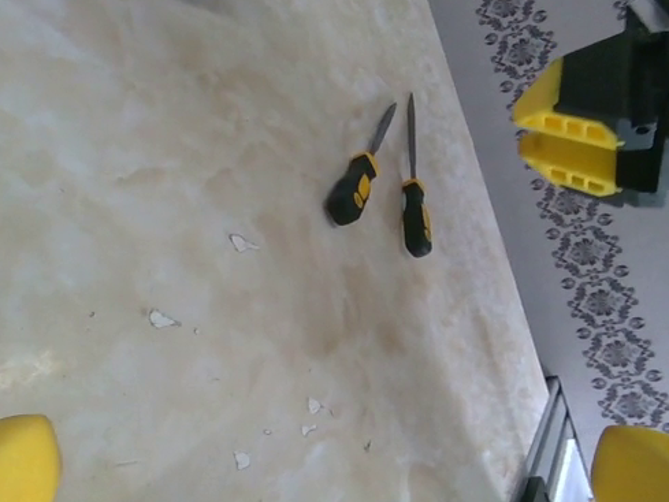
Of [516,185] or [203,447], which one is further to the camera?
[516,185]

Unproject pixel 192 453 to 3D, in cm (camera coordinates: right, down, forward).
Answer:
(-4.3, 6.1, 16.0)

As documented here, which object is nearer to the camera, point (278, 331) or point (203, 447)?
point (203, 447)

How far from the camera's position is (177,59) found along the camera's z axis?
0.667ft

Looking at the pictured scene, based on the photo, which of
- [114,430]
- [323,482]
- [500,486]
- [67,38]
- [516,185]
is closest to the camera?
[114,430]

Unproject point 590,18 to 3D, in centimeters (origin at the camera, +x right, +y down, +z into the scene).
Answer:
(27.3, -24.8, 57.6)

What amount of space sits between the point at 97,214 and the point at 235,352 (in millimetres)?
67

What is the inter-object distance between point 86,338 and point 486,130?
1.889ft

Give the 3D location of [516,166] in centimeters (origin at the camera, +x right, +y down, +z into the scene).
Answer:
(21.1, -9.8, 62.7)

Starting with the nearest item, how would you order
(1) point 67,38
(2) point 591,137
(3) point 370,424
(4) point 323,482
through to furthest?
(1) point 67,38 → (4) point 323,482 → (3) point 370,424 → (2) point 591,137

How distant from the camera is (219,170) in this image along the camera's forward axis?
208 millimetres

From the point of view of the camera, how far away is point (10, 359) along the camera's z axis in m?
0.123

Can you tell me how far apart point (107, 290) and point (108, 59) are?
0.078 m

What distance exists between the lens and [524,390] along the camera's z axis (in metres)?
0.499

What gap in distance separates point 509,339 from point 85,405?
0.431 m

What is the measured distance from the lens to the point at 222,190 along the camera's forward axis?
206 mm

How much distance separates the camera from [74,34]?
164 mm

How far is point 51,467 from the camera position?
3.61 inches

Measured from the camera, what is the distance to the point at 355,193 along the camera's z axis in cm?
27.1

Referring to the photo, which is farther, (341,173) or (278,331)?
(341,173)

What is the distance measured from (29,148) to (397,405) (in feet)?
0.685

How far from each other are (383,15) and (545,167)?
0.199 metres

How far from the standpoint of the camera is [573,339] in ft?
2.031
